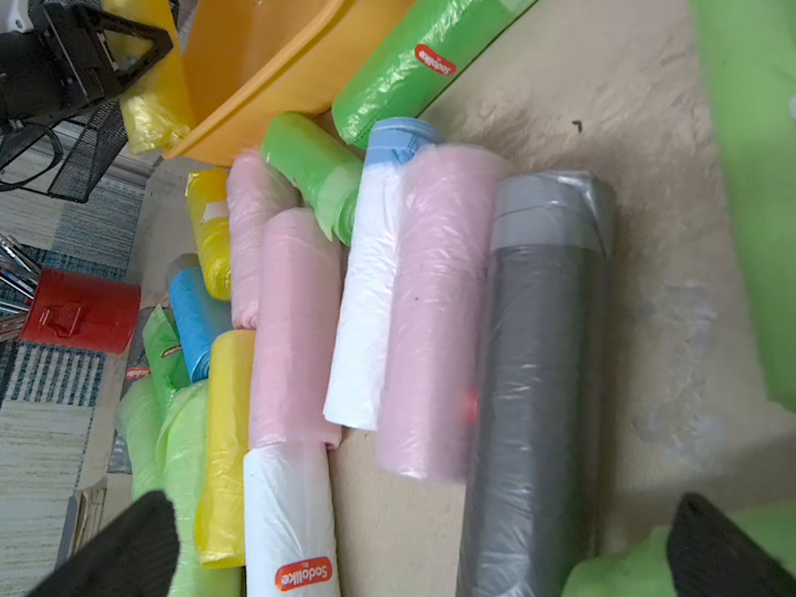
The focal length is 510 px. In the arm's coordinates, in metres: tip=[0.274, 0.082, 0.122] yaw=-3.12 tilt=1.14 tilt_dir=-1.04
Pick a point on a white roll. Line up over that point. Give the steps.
White roll: pixel (293, 581)
Where the gripper would land: (678, 517)
Gap right in the picture ≈ -0.175 m
Gap up in the picture ≈ -0.030 m
Picture right, in the arm's axes = (cos(yaw), sin(yaw)) = (cos(-3.12), sin(-3.12)) = (-1.000, -0.022)
Picture up, in the arm's axes = (-sin(yaw), cos(yaw)) = (0.022, -1.000)
Move = gap right × picture right + gap up × picture up = -0.175 × (-1.000, -0.022) + (-0.030) × (0.022, -1.000) = (0.174, 0.034) m
Target = tip + move = (0.274, 0.082) + (0.174, 0.034) = (0.448, 0.116) m
Distance to move = √(0.174² + 0.034²) = 0.177 m
Lined up before the move (within 0.02 m)? 0.177 ≥ 0.02, so no
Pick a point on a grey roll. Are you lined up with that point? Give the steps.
Grey roll: pixel (530, 509)
Where the gripper would land: (678, 517)
Gap right in the picture ≈ -0.031 m
Gap up in the picture ≈ 0.002 m
Picture right, in the arm's axes = (cos(yaw), sin(yaw)) = (cos(-3.12), sin(-3.12)) = (-1.000, -0.022)
Picture up, in the arm's axes = (-sin(yaw), cos(yaw)) = (0.022, -1.000)
Move = gap right × picture right + gap up × picture up = -0.031 × (-1.000, -0.022) + 0.002 × (0.022, -1.000) = (0.031, -0.001) m
Target = tip + move = (0.274, 0.082) + (0.031, -0.001) = (0.305, 0.081) m
Distance to move = √(0.031² + (-0.001)²) = 0.031 m
Lined up (within 0.02 m)? 0.031 ≥ 0.02, so no
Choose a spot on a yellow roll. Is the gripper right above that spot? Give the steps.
Yellow roll: pixel (232, 355)
Where the gripper would land: (678, 517)
Gap right in the picture ≈ -0.264 m
Gap up in the picture ≈ 0.085 m
Picture right, in the arm's axes = (cos(yaw), sin(yaw)) = (cos(-3.12), sin(-3.12)) = (-1.000, -0.022)
Picture up, in the arm's axes = (-sin(yaw), cos(yaw)) = (0.022, -1.000)
Move = gap right × picture right + gap up × picture up = -0.264 × (-1.000, -0.022) + 0.085 × (0.022, -1.000) = (0.266, -0.079) m
Target = tip + move = (0.274, 0.082) + (0.266, -0.079) = (0.540, 0.003) m
Distance to move = √(0.266² + (-0.079)²) = 0.277 m
Lined up (within 0.02 m)? 0.277 ≥ 0.02, so no
